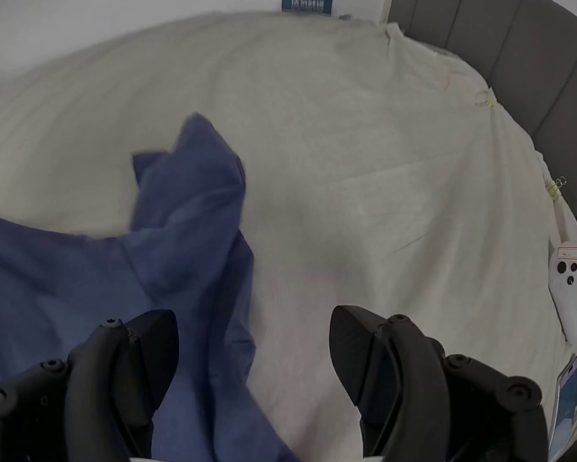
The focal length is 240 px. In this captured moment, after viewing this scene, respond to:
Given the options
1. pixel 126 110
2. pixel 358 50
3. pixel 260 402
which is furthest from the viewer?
pixel 358 50

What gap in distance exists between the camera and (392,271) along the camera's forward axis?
16.1 centimetres

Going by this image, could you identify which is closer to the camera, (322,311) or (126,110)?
(322,311)

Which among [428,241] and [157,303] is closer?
[157,303]

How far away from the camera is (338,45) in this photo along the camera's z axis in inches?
13.99

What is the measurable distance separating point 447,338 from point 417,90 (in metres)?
0.330

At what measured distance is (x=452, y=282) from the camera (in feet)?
0.521

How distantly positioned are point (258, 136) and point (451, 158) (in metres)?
0.213

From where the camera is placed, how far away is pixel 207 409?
4.55 inches

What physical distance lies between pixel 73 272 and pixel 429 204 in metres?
0.300

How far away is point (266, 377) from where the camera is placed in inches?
4.99

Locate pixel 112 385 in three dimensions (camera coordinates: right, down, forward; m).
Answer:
(-0.051, 0.049, 0.049)

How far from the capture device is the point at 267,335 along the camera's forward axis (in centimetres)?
13.8

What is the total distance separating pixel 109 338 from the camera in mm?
62

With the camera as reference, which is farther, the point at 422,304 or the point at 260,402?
the point at 422,304

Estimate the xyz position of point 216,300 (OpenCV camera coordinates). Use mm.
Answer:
(-45, 45, 143)

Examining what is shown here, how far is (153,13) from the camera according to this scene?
46.0 cm

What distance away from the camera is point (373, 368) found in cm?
7.8

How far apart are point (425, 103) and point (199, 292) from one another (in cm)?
35.5

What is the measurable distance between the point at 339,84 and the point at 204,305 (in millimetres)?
297

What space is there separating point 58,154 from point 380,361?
0.348 meters

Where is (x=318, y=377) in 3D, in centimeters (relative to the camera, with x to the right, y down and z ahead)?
(2.1, 9.0, 12.9)

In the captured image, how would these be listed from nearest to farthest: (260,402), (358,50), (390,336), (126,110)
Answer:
(390,336)
(260,402)
(126,110)
(358,50)
